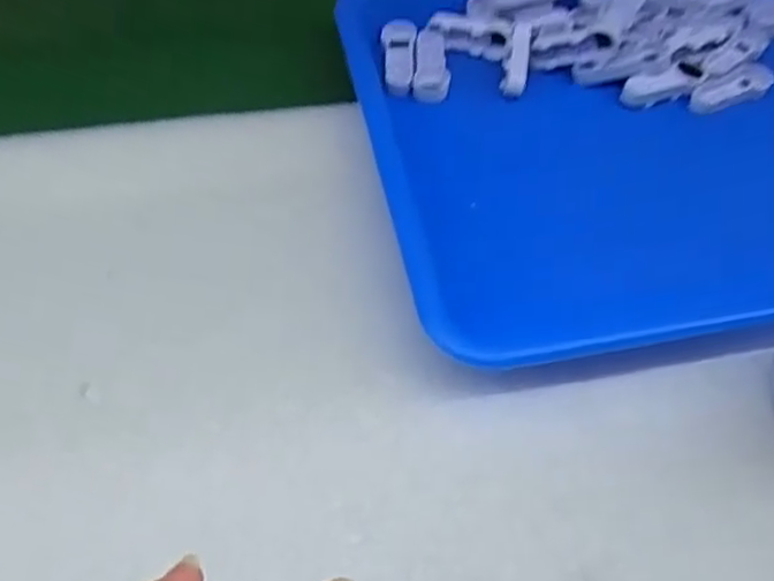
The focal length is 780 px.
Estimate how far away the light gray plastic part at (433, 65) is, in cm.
43.2
